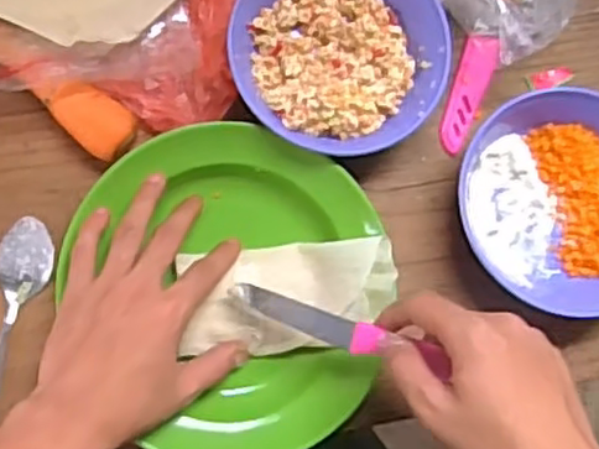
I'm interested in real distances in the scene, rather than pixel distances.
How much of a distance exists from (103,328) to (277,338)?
127 millimetres

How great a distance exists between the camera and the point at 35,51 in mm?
540

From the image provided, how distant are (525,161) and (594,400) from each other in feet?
3.610

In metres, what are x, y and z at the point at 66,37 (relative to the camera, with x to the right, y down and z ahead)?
(-0.159, -0.127, 0.540)

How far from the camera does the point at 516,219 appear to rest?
60.6 cm

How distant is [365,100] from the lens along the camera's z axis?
57.0cm

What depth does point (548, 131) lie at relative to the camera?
1.990 feet

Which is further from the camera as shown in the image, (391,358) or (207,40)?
(207,40)

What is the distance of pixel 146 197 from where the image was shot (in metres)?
0.528

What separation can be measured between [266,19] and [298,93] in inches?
2.40

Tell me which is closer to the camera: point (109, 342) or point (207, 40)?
point (109, 342)

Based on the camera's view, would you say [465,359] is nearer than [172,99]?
Yes

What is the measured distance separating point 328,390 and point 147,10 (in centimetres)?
28.4

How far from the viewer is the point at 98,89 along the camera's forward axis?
55.3 cm

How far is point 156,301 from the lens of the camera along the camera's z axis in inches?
19.58

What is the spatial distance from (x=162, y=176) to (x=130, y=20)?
114mm

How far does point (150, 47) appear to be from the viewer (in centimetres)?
57.5

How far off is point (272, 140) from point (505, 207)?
17.9cm

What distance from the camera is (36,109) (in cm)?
56.8

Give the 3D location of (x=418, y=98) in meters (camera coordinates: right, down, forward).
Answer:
(0.083, -0.088, 0.575)

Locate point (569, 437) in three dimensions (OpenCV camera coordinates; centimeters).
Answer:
(13.0, 10.2, 42.8)
